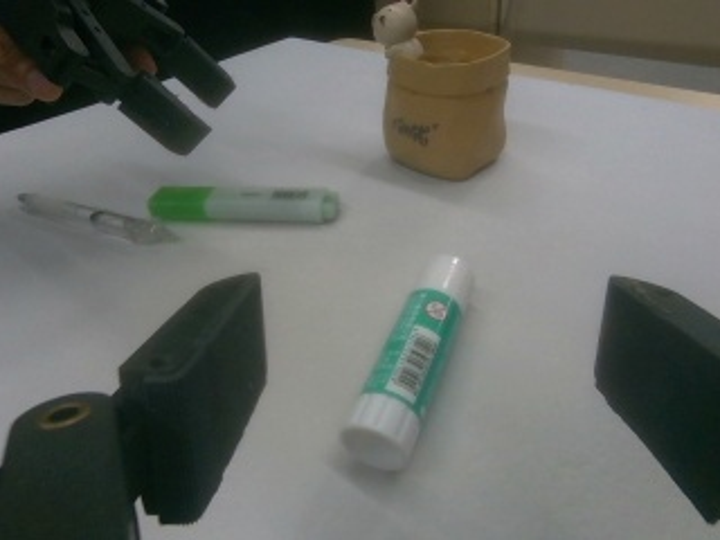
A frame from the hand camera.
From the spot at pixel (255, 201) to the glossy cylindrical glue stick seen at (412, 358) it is 0.168 m.
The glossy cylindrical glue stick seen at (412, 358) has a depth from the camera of 0.180 m.
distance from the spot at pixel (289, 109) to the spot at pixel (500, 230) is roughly 0.268 m
